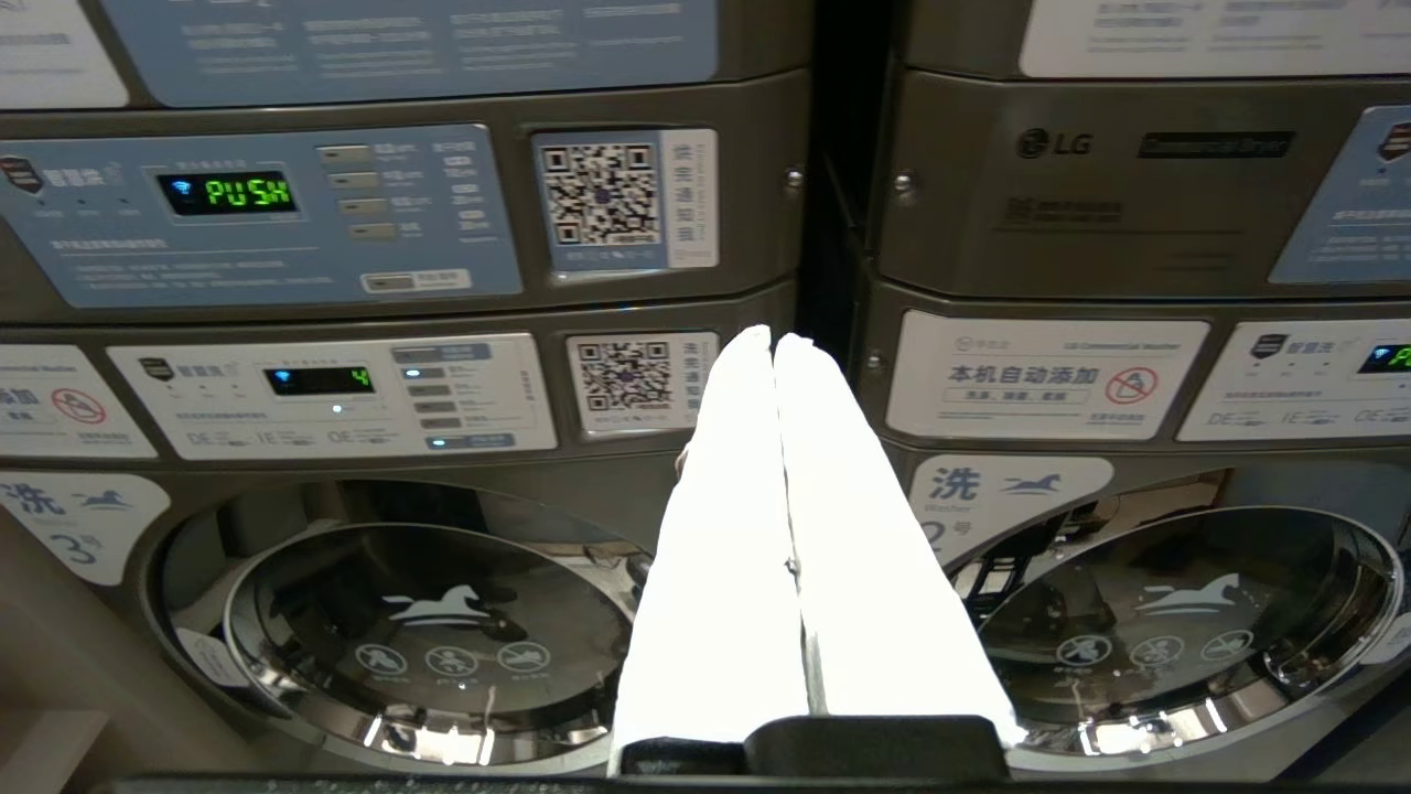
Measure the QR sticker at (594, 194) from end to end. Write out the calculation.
True size: about 6.3 cm
Edges: (546, 197), (658, 192)
Apparent size = sqrt((658 - 546)^2 + (197 - 192)^2) = 112 px
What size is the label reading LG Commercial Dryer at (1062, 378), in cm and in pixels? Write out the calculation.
True size: about 19.3 cm
Edges: (896, 372), (1180, 383)
Apparent size = sqrt((1180 - 896)^2 + (383 - 372)^2) = 284 px
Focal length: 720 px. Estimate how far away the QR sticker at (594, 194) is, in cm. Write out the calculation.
Depth = focal length * true size / apparent size = 720 * 6.3 / 112 = 40.5 cm
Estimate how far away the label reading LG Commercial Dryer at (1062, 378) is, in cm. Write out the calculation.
Depth = focal length * true size / apparent size = 720 * 19.3 / 284 = 48.9 cm
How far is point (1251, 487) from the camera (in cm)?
57.6
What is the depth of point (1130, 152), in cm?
38.5
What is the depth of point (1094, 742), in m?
0.84
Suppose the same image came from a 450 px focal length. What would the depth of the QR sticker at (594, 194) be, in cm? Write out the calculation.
Depth = focal length * true size / apparent size = 450 * 6.3 / 112 = 25.3 cm
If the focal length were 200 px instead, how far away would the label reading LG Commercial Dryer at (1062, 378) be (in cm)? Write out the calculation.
Depth = focal length * true size / apparent size = 200 * 19.3 / 284 = 13.6 cm
